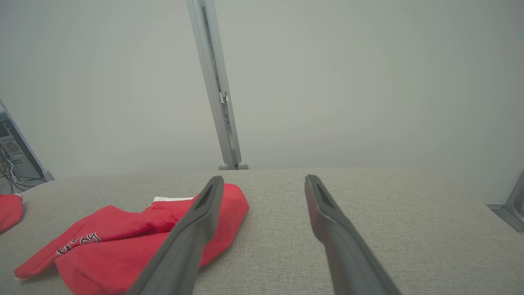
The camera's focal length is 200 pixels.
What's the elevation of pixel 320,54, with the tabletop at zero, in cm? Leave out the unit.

22.9

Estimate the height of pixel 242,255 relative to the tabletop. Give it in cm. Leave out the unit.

0.0

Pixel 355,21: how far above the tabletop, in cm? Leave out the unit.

29.9

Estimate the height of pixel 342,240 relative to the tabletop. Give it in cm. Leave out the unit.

15.5

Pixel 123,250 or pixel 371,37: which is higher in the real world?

pixel 371,37

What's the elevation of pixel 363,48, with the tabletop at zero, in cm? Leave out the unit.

23.5

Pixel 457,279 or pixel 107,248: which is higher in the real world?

pixel 107,248

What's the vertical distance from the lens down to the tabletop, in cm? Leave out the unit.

21.2

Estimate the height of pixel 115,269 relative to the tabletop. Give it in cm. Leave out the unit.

3.8

